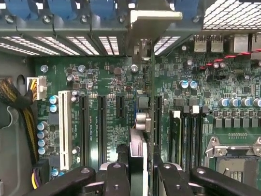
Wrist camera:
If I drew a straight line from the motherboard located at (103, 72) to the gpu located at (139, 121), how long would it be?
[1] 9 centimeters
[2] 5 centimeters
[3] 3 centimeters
1
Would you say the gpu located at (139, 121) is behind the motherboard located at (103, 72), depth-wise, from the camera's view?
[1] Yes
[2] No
2
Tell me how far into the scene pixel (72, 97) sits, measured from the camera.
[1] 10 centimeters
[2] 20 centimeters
2
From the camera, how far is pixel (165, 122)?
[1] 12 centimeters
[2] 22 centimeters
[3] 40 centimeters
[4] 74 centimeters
2
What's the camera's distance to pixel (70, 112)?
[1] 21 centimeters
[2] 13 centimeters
1
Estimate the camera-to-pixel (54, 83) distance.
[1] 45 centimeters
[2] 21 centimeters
2
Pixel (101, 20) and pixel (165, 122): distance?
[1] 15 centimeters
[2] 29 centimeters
1
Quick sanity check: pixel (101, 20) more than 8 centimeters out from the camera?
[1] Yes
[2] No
1
